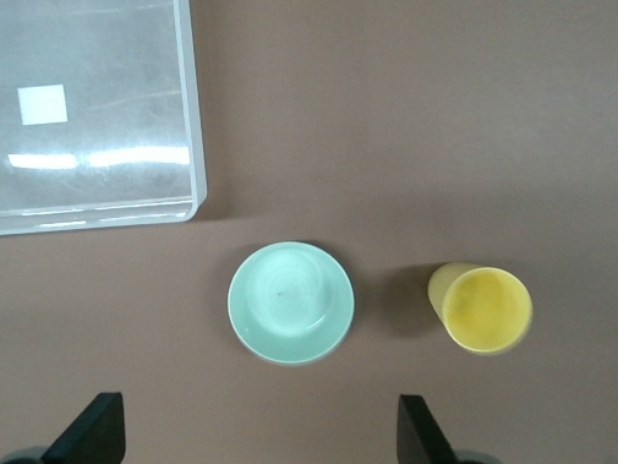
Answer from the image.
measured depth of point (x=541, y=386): 51 cm.
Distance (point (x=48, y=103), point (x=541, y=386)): 59 cm.
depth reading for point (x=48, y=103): 46 cm.
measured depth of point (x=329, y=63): 47 cm.
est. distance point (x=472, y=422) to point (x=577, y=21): 42 cm.
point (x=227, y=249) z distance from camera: 48 cm.
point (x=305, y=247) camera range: 48 cm.
